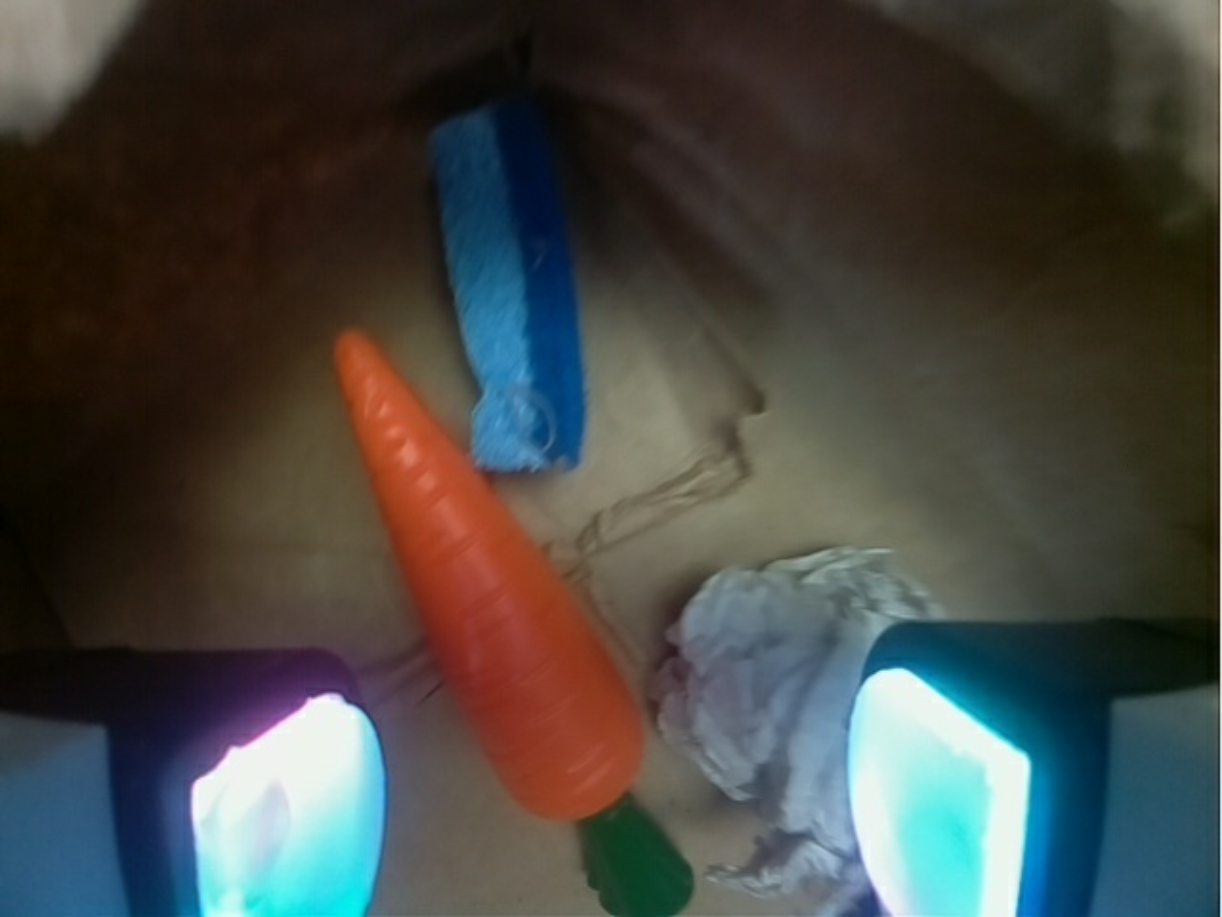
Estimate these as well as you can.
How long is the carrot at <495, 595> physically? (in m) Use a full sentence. Tip to tip, the carrot at <495, 595> measures about 0.095 m.
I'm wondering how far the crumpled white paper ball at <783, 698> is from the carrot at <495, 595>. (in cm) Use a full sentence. The estimated distance from the crumpled white paper ball at <783, 698> to the carrot at <495, 595> is 5.2 cm.
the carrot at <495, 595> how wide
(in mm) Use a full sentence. To fit around the carrot at <495, 595>, the fingers should spread 24 mm.
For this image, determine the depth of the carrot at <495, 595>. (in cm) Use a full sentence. The distance from the camera to the carrot at <495, 595> is 10.6 cm.
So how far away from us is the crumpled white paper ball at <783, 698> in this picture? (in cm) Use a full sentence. The camera is separated from the crumpled white paper ball at <783, 698> by 10.5 cm.
